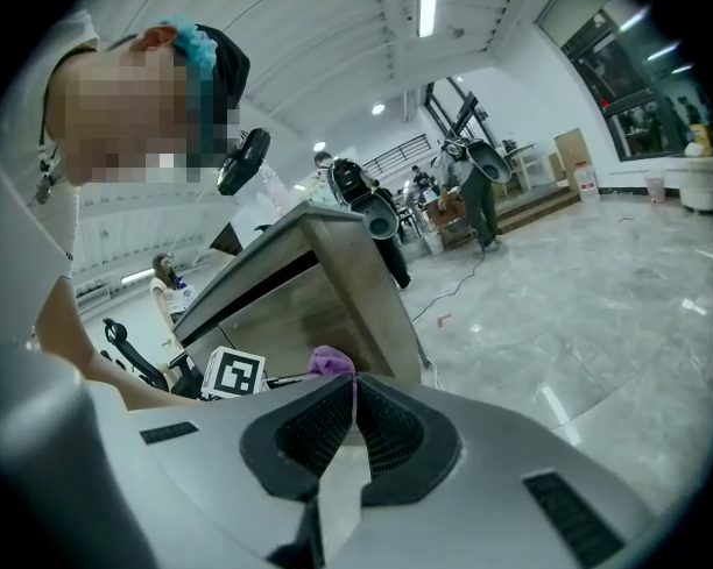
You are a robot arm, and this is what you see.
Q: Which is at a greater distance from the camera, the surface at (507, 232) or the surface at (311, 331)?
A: the surface at (507, 232)
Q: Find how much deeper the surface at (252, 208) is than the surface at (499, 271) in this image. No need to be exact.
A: about 78 inches
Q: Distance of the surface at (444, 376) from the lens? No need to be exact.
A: about 27 inches
